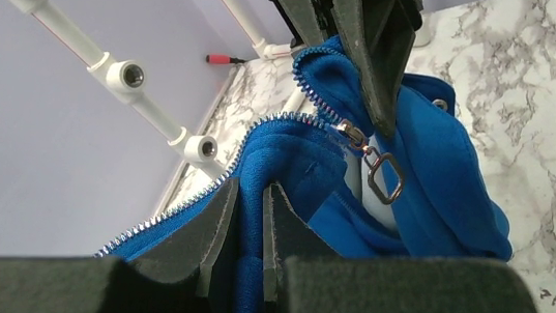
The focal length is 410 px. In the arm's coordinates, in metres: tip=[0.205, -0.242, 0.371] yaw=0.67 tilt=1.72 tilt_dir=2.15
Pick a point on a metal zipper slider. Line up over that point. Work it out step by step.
Metal zipper slider: at (356, 141)
Going straight down, the gripper lands at: (253, 190)
Gap right in the picture: about 0.037 m
Gap up in the picture: about 0.021 m
Picture right, in the arm's axes = (cos(yaw), sin(yaw)) = (cos(0.67), sin(0.67)) = (0.784, 0.621)
Picture up, in the arm's axes = (-sin(yaw), cos(yaw)) = (-0.621, 0.784)
Move = gap right * picture right + gap up * picture up = 0.037 * (0.784, 0.621) + 0.021 * (-0.621, 0.784) = (0.016, 0.039) m
New position = tip + move = (0.205, -0.242) + (0.016, 0.039) = (0.221, -0.203) m
Distance to move = sqrt(0.016^2 + 0.039^2) = 0.042 m
Lined up before moving (within 0.02 m)? 0.042 >= 0.02, so no
